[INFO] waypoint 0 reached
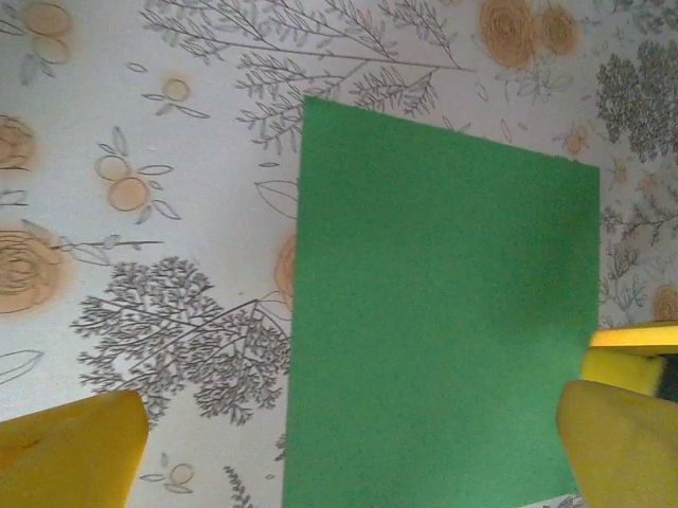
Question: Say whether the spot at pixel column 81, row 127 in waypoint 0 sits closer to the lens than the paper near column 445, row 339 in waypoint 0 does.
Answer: yes

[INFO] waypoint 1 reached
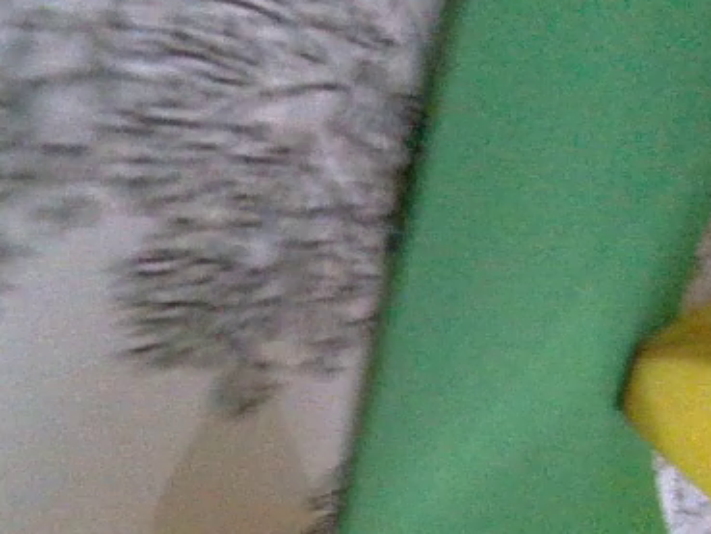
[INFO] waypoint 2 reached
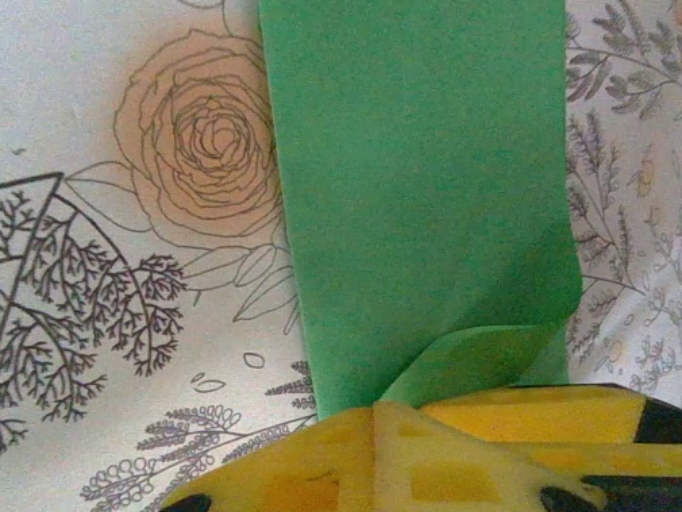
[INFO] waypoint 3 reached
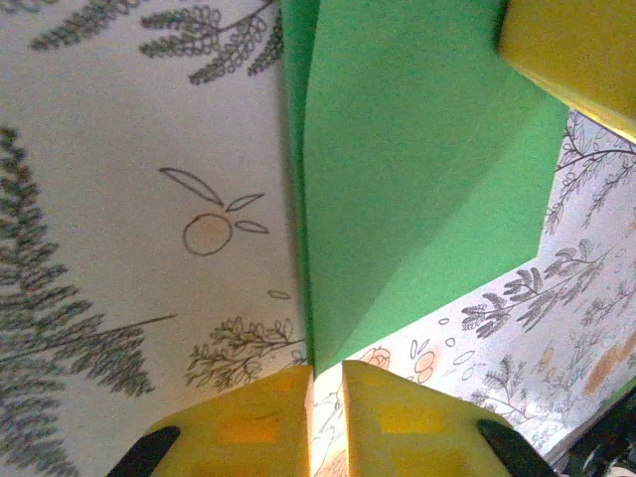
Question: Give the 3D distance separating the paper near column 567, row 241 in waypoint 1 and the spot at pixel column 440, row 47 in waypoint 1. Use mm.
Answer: 43 mm

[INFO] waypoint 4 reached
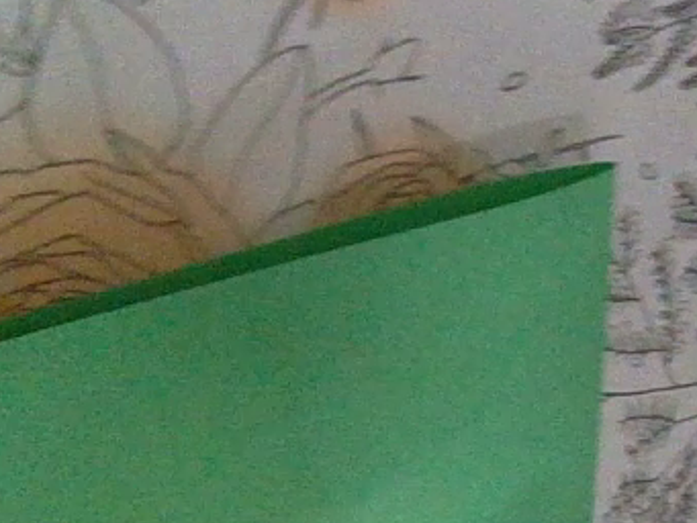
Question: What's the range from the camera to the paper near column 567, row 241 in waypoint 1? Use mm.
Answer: 114 mm

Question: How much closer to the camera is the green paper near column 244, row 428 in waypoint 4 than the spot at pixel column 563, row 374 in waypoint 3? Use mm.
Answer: 122 mm

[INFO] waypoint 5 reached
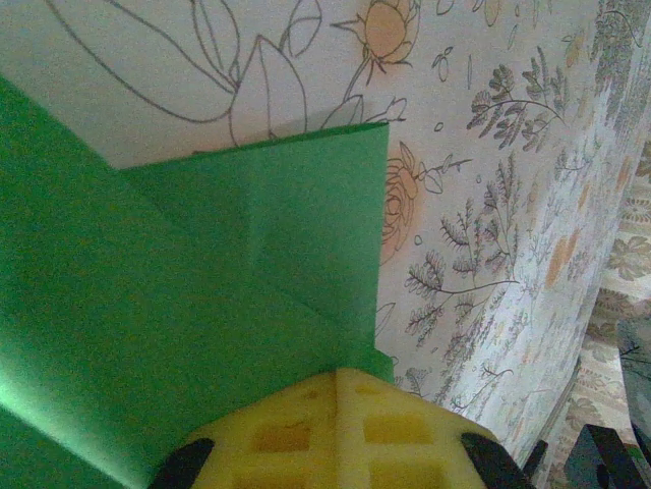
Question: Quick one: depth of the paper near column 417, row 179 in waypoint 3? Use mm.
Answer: 91 mm

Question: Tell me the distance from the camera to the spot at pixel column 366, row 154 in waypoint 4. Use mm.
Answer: 97 mm

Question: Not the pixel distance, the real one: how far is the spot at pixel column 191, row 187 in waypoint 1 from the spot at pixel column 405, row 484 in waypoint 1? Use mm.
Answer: 53 mm

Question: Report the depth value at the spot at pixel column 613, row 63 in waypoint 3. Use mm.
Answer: 68 mm

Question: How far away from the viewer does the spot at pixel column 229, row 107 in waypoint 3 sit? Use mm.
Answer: 62 mm

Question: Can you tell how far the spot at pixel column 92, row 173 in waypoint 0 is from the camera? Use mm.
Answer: 139 mm

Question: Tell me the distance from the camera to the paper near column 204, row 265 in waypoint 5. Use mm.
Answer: 61 mm

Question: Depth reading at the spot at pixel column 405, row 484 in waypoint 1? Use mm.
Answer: 97 mm

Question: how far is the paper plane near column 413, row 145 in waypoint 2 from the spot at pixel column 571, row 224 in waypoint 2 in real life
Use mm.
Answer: 74 mm

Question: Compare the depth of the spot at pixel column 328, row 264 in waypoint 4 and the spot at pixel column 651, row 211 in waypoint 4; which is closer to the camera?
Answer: the spot at pixel column 328, row 264 in waypoint 4

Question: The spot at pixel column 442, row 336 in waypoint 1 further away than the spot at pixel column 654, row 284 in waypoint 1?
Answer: no

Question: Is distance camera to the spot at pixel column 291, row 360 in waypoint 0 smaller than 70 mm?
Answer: no

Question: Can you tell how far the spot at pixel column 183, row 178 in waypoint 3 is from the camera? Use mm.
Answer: 62 mm

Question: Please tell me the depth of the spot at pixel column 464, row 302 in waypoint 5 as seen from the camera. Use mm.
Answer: 150 mm

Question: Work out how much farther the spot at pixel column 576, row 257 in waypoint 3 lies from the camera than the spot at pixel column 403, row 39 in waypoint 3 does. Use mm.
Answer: 89 mm

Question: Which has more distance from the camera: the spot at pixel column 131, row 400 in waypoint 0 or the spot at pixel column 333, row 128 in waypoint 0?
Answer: the spot at pixel column 333, row 128 in waypoint 0

